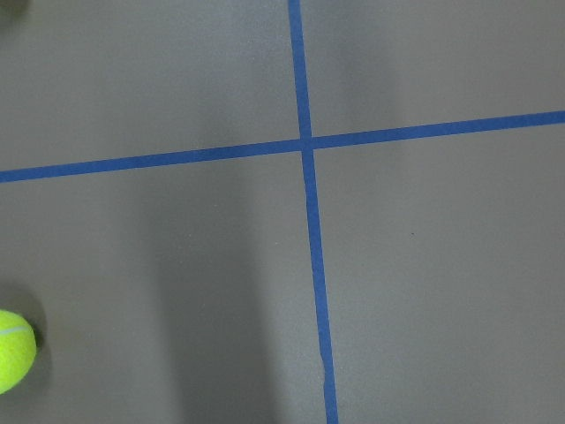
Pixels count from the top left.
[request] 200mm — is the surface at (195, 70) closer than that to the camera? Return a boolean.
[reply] false
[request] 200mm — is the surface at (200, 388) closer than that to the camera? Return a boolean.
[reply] false
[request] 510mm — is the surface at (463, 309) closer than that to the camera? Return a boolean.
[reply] true
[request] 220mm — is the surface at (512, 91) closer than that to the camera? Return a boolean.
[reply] false
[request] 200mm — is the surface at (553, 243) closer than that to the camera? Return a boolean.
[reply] false
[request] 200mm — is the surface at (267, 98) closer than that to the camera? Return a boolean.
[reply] false
